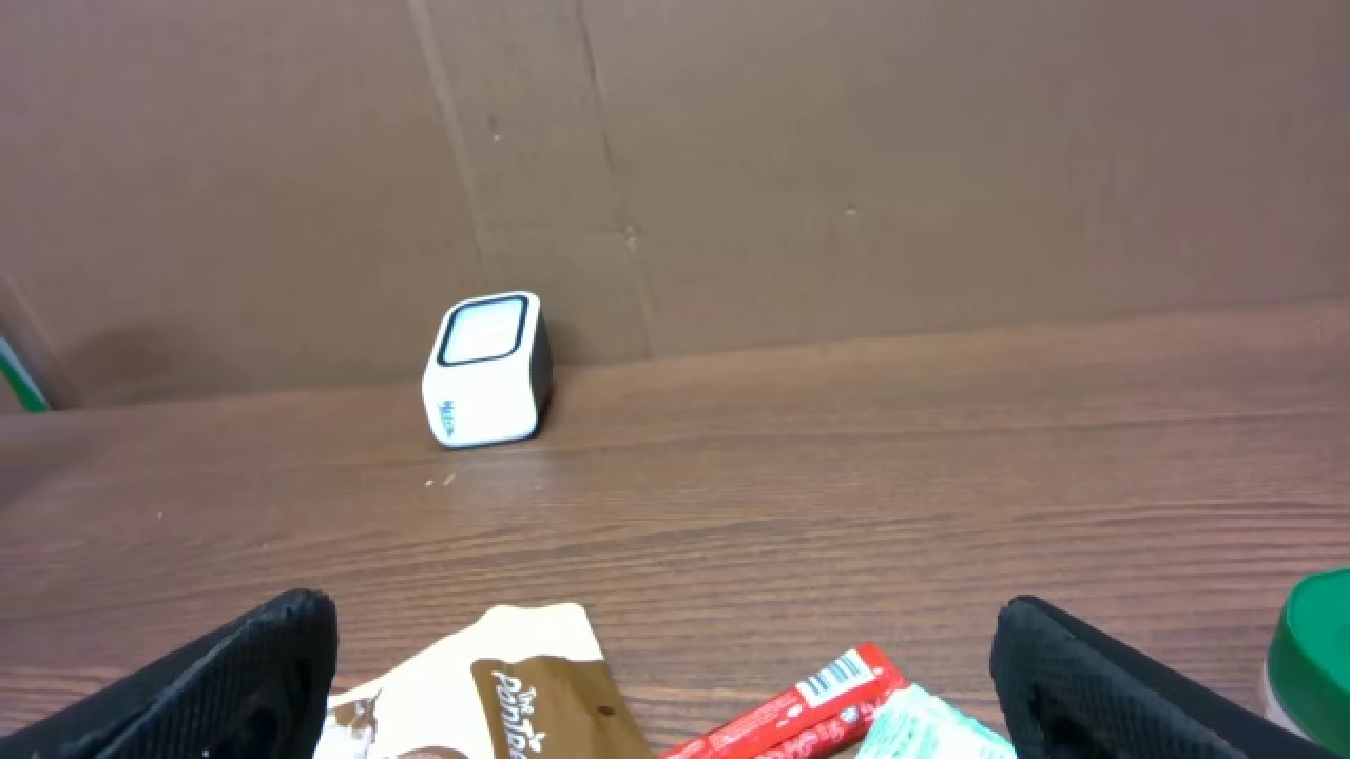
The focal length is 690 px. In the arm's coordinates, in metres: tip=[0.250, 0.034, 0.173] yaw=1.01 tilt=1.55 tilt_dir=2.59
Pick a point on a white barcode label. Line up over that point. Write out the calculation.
White barcode label: at (846, 673)
Going straight down, the gripper lands: below the picture
Error right in the picture ~ 0.045 m
Error up in the picture ~ 0.136 m
Picture right, in the arm's axes = (cos(yaw), sin(yaw)) = (cos(1.01), sin(1.01)) = (0.532, 0.847)
Picture up, in the arm's axes = (-sin(yaw), cos(yaw)) = (-0.847, 0.532)
Move = error right * picture right + error up * picture up = 0.045 * (0.532, 0.847) + 0.136 * (-0.847, 0.532) = (-0.091, 0.110) m
New position = tip + move = (0.250, 0.034) + (-0.091, 0.110) = (0.159, 0.144) m
Distance to move = sqrt((-0.091)**2 + 0.110**2) = 0.143 m
Lined up to begin with (within 0.02 m)? 0.143 >= 0.02, so no
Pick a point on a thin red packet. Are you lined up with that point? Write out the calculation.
Thin red packet: at (817, 715)
Going straight down, the gripper lands: below the picture
Error right in the picture ~ 0.029 m
Error up in the picture ~ 0.117 m
Picture right, in the arm's axes = (cos(yaw), sin(yaw)) = (cos(1.01), sin(1.01)) = (0.532, 0.847)
Picture up, in the arm's axes = (-sin(yaw), cos(yaw)) = (-0.847, 0.532)
Move = error right * picture right + error up * picture up = 0.029 * (0.532, 0.847) + 0.117 * (-0.847, 0.532) = (-0.084, 0.087) m
New position = tip + move = (0.250, 0.034) + (-0.084, 0.087) = (0.166, 0.121) m
Distance to move = sqrt((-0.084)**2 + 0.087**2) = 0.121 m
Lined up (within 0.02 m)? 0.121 >= 0.02, so no
